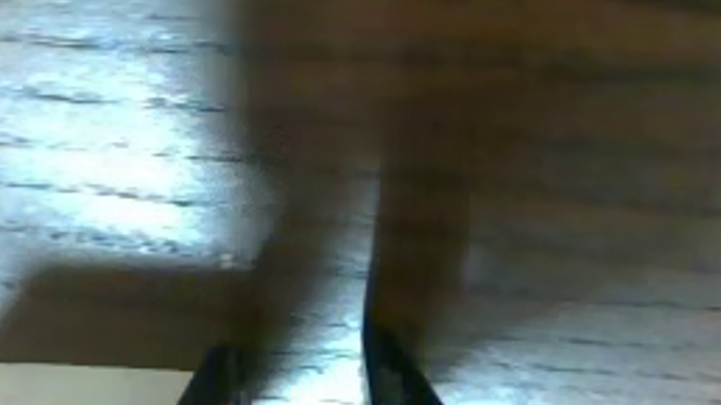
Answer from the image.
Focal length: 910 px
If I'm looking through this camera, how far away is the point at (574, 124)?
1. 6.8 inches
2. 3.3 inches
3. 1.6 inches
2
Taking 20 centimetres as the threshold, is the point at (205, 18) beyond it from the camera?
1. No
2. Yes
1
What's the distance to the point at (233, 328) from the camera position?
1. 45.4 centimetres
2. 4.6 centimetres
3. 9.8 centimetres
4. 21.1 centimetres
3
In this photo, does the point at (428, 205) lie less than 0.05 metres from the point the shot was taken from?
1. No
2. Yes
1
